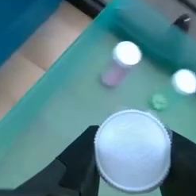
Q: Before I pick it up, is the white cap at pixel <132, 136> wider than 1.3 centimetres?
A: yes
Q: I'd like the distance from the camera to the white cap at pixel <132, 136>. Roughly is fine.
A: 8 centimetres
